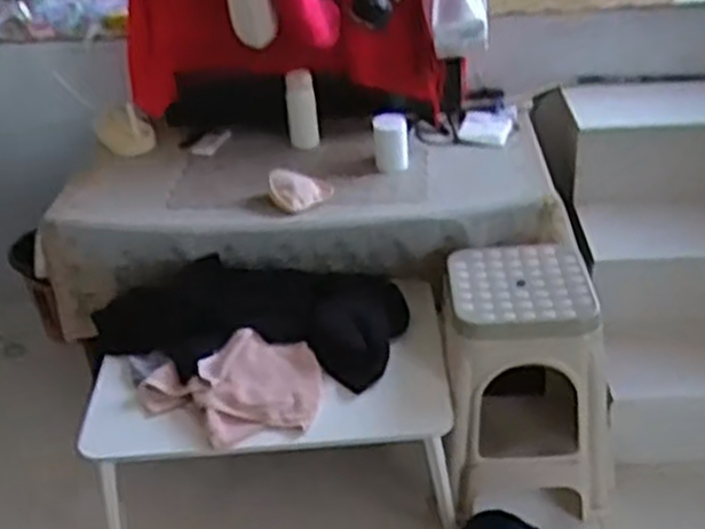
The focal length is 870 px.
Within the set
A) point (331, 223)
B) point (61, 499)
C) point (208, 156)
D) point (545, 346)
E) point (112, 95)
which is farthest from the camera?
point (61, 499)

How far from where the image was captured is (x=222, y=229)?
190.8 cm

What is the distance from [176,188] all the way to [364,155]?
47.2 cm

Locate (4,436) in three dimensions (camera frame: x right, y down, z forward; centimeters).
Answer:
(-100.9, 49.9, 254.5)

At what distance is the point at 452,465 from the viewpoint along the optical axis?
5.747 ft

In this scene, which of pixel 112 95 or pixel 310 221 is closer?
pixel 310 221

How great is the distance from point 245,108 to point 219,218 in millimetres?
367

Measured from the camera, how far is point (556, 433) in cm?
223.6

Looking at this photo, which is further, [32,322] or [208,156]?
[32,322]

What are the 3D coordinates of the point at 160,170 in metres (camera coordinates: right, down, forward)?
(-0.461, -0.227, 2.110)

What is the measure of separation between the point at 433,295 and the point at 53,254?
2.775 feet

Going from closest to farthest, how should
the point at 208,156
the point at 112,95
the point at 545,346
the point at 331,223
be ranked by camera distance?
1. the point at 545,346
2. the point at 331,223
3. the point at 208,156
4. the point at 112,95

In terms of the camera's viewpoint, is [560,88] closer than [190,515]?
No

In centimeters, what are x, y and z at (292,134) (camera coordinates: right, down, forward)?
(-15.0, -32.4, 218.1)

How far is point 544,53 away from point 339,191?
817mm

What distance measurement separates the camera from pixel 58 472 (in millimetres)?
2605

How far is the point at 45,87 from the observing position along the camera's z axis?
2327mm

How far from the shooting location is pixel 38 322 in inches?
98.16

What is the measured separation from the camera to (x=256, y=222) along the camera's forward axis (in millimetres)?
1912

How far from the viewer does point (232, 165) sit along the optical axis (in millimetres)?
2071

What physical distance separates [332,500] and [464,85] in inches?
42.37

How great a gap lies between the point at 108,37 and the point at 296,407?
120.1cm

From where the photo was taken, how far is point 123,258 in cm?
194.0
